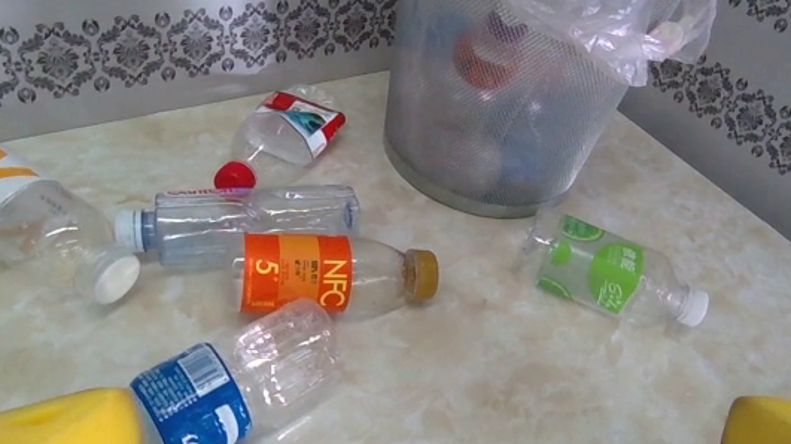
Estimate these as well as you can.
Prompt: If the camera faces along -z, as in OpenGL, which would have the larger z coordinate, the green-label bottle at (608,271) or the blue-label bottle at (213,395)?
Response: The blue-label bottle.

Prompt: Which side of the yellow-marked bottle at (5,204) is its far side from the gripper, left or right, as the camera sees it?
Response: Left.

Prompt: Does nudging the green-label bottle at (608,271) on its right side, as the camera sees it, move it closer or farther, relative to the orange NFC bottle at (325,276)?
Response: Closer.

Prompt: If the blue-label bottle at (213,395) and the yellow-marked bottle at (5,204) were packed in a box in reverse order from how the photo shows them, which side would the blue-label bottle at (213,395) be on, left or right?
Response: Left.

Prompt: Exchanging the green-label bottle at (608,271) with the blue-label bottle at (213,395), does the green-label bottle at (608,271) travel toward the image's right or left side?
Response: Left.

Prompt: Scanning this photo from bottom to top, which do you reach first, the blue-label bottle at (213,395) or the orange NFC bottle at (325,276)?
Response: The blue-label bottle.

